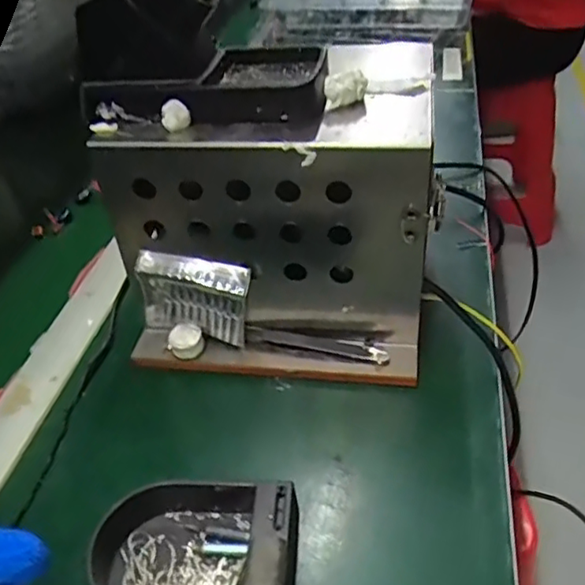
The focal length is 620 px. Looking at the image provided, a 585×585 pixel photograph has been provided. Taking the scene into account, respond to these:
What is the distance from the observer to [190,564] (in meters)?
0.32

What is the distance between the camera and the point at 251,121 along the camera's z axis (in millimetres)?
365

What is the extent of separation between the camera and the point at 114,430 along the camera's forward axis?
399mm

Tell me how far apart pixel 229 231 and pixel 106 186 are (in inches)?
3.14

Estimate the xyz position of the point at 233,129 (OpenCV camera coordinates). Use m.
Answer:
(-0.034, -0.095, 0.360)

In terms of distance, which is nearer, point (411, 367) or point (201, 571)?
point (201, 571)

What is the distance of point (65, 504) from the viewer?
363mm

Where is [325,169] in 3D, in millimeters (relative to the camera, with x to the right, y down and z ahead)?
(18, -69, 347)

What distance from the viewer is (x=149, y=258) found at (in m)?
0.41

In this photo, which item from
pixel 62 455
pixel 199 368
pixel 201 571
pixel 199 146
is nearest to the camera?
pixel 201 571

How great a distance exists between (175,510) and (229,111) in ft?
0.76

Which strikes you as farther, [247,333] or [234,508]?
[247,333]

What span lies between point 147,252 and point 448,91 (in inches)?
20.19

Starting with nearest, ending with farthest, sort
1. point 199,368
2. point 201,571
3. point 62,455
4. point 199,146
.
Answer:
point 201,571
point 199,146
point 62,455
point 199,368

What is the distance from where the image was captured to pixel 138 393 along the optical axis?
41.9 cm

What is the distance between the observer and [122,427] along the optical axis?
0.40m

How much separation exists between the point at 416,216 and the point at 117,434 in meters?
0.23

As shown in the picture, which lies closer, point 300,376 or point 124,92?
point 124,92

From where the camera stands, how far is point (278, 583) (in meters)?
0.28

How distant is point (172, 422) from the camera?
0.40 meters

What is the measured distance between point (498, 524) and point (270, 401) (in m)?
0.16

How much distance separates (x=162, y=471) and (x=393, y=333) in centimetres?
17.7

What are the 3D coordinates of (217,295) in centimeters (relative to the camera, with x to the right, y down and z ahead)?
(-4.9, 0.2, 40.7)
